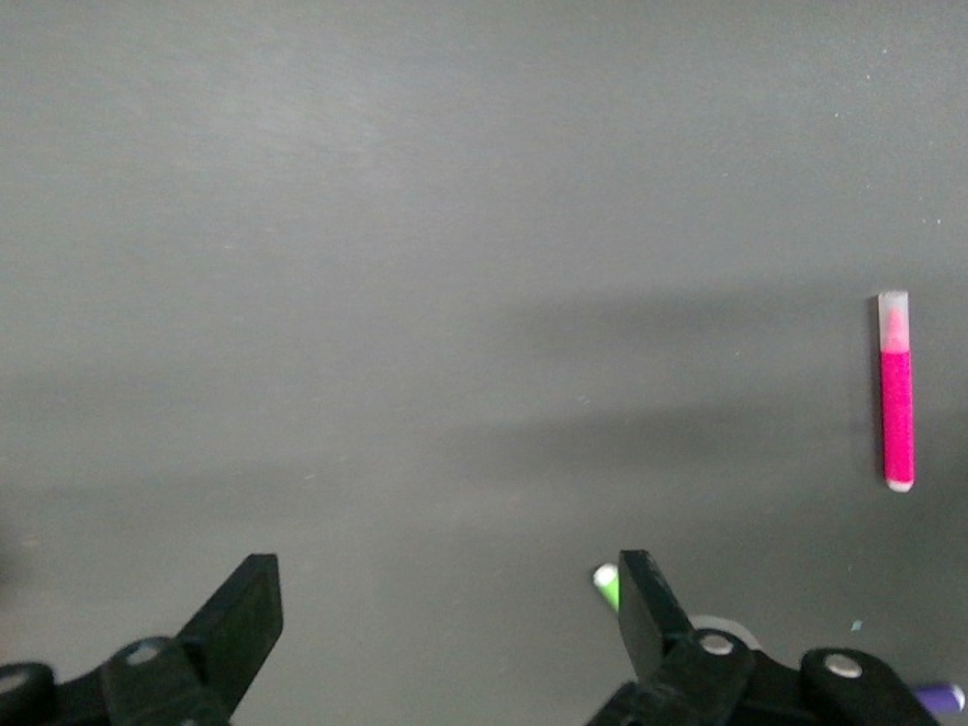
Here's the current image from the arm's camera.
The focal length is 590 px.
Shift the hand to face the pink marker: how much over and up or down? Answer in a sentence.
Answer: 27 centimeters right and 3 centimeters up should do it.
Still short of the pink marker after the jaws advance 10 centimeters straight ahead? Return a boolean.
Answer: true
